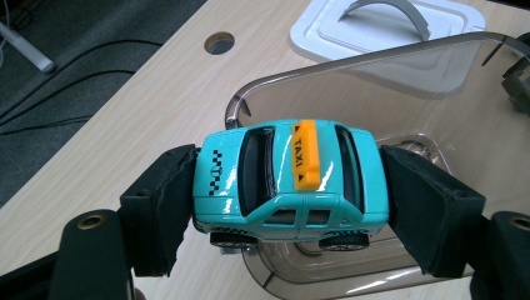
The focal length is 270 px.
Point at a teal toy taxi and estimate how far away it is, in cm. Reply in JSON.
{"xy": [289, 184], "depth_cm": 7.4}
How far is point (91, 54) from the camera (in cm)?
140.4
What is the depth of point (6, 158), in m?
1.188
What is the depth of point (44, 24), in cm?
156.4
